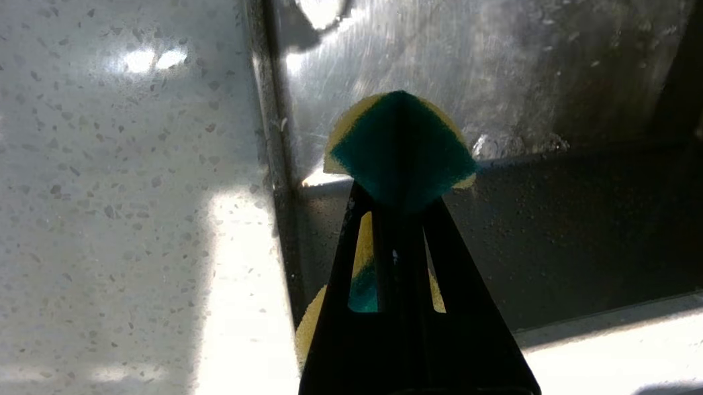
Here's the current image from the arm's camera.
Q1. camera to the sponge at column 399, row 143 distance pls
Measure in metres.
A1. 0.105 metres

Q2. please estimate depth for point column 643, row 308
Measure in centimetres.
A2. 30.2 centimetres

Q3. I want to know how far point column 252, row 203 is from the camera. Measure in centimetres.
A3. 17.9 centimetres

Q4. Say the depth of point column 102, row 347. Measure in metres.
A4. 0.199 metres

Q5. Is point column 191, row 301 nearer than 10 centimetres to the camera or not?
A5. Nope

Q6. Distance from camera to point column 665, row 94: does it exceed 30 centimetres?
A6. Yep

